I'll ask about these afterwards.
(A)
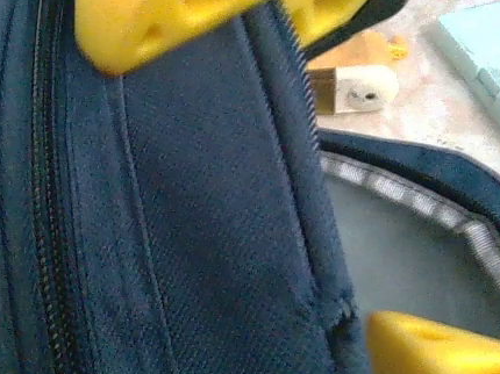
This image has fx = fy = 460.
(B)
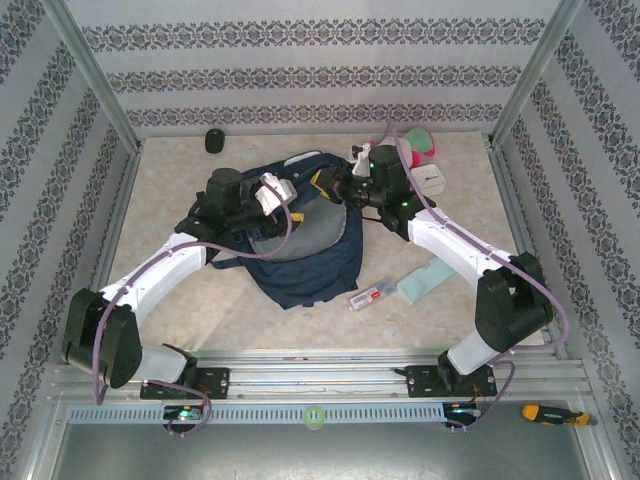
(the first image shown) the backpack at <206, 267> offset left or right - right: 3 millimetres
